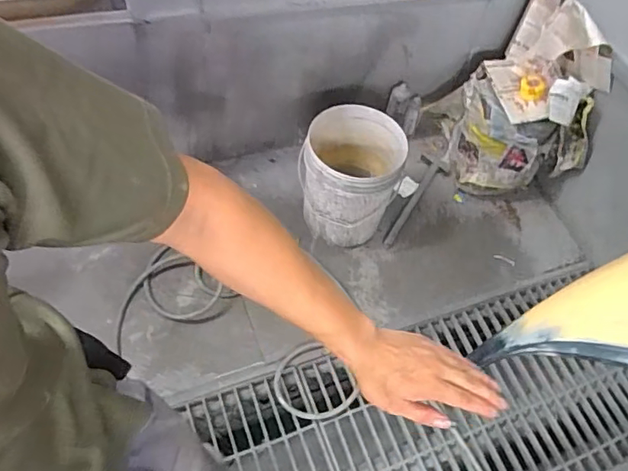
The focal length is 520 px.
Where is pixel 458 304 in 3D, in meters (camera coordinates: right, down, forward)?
(0.466, 0.222, 1.632)

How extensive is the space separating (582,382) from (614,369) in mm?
124

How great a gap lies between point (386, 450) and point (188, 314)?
0.672 meters

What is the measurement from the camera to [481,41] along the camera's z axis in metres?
1.738

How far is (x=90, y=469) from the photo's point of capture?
389 mm

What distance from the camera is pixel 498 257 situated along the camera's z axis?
179.1 centimetres

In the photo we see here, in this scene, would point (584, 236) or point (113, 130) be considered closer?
point (113, 130)

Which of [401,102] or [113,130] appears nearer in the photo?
[113,130]

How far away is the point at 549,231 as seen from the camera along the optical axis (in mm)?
1854

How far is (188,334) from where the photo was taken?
4.866 feet

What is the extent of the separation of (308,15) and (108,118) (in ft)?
3.970

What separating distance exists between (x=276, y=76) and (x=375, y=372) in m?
1.197

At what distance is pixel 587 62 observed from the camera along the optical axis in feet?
5.201

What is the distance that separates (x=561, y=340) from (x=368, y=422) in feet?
2.646

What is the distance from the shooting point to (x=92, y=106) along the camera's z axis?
33.4cm

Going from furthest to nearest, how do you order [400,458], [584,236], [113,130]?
[584,236] → [400,458] → [113,130]

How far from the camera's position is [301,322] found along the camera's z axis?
51.3 centimetres

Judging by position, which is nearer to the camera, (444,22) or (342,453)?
(342,453)

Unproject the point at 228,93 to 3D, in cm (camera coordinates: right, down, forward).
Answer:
(-24.0, -40.5, 154.7)

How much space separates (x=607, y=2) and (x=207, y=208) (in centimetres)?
168.8

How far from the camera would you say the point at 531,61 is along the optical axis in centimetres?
161.9

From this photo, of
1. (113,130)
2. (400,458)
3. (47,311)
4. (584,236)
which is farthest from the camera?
(584,236)

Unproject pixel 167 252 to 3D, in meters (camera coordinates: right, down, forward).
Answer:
(-0.425, 0.053, 1.570)
